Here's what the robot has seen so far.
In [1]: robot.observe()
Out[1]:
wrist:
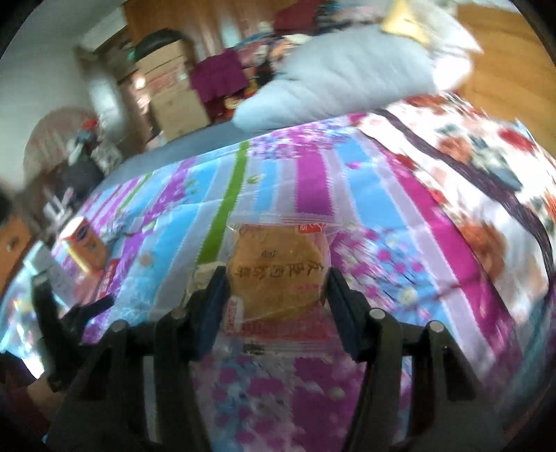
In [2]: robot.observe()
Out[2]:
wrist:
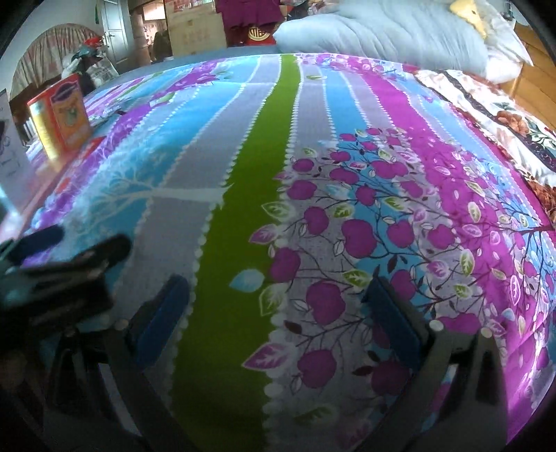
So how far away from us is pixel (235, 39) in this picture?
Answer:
109 cm
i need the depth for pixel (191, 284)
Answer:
11 cm
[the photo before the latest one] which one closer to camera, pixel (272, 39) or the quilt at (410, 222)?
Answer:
the quilt at (410, 222)
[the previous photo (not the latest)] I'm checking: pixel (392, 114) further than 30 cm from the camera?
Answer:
yes
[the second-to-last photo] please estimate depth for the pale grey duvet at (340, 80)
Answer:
61 cm
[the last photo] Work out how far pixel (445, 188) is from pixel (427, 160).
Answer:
4 cm
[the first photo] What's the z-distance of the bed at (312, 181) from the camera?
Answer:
47 cm
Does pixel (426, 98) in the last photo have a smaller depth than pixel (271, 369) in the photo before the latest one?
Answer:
no
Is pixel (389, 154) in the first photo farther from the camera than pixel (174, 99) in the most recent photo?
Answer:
yes
